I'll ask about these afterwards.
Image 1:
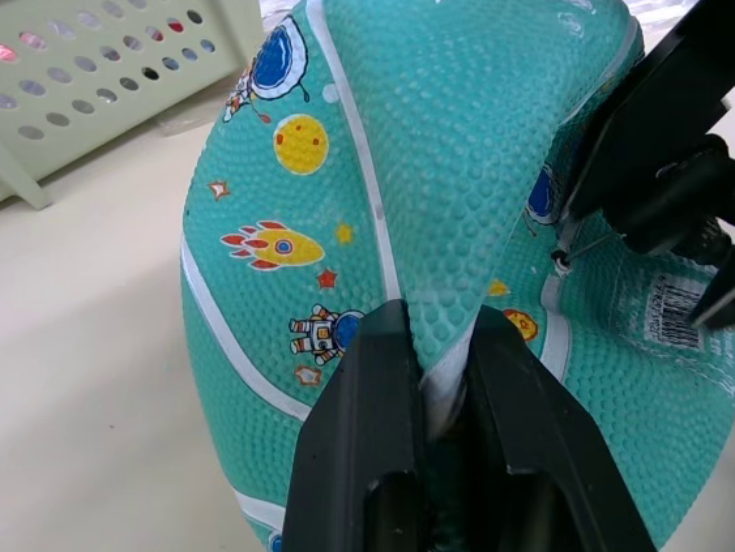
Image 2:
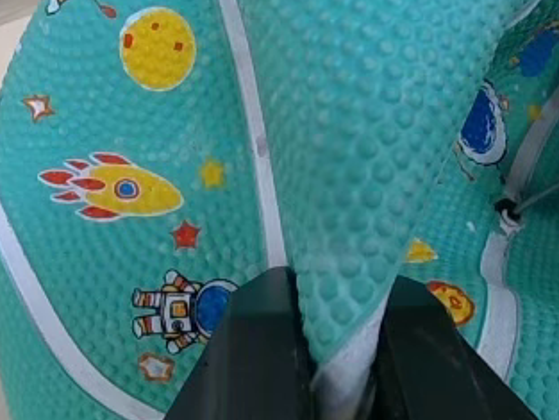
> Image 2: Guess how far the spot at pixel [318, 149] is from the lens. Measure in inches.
3.0 in
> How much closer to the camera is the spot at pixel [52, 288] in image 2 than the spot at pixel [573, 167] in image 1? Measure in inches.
1.0 in
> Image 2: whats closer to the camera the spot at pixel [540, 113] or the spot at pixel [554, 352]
the spot at pixel [554, 352]
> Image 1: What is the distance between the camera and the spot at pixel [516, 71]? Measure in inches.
3.4 in
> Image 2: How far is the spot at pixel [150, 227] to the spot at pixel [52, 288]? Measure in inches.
0.8 in
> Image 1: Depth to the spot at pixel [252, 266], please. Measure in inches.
4.6 in
